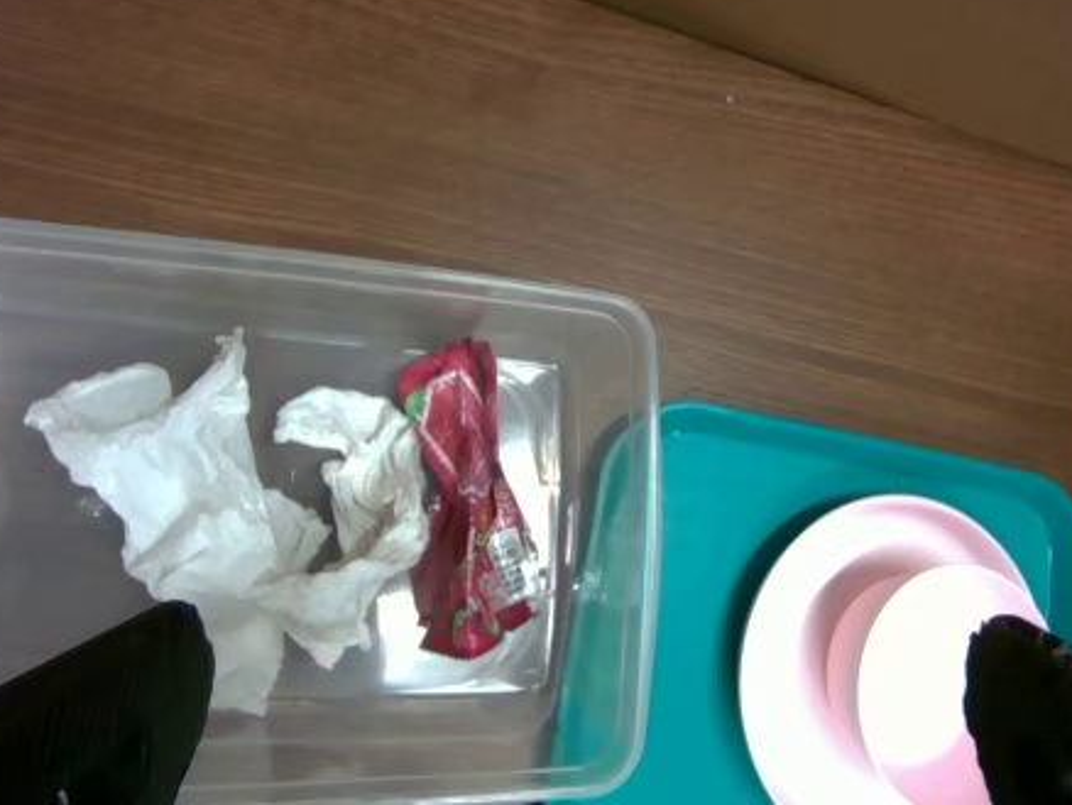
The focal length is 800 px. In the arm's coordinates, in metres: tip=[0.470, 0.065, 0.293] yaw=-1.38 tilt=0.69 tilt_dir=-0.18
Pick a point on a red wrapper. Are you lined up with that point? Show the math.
Red wrapper: at (473, 576)
Going straight down, the gripper lands at: (420, 546)
Gap right in the image ≈ 0.023 m
Gap up in the image ≈ -0.014 m
Image right, in the arm's axes = (cos(yaw), sin(yaw)) = (cos(-1.38), sin(-1.38)) = (0.190, -0.982)
Image up, in the arm's axes = (-sin(yaw), cos(yaw)) = (0.982, 0.190)
Move = gap right × image right + gap up × image up = 0.023 × (0.190, -0.982) + (-0.014) × (0.982, 0.190) = (-0.009, -0.025) m
Target = tip + move = (0.470, 0.065) + (-0.009, -0.025) = (0.461, 0.040) m
Length of the move = √((-0.009)² + (-0.025)²) = 0.027 m
Lined up (within 0.02 m)? 0.027 ≥ 0.02, so no
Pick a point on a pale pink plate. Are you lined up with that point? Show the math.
Pale pink plate: at (887, 537)
Going straight down, the gripper lands at: (420, 546)
Gap right in the image ≈ 0.249 m
Gap up in the image ≈ 0.002 m
Image right, in the arm's axes = (cos(yaw), sin(yaw)) = (cos(-1.38), sin(-1.38)) = (0.190, -0.982)
Image up, in the arm's axes = (-sin(yaw), cos(yaw)) = (0.982, 0.190)
Move = gap right × image right + gap up × image up = 0.249 × (0.190, -0.982) + 0.002 × (0.982, 0.190) = (0.049, -0.244) m
Target = tip + move = (0.470, 0.065) + (0.049, -0.244) = (0.519, -0.179) m
Length of the move = √(0.049² + (-0.244)²) = 0.249 m
Lined up (within 0.02 m)? 0.249 ≥ 0.02, so no
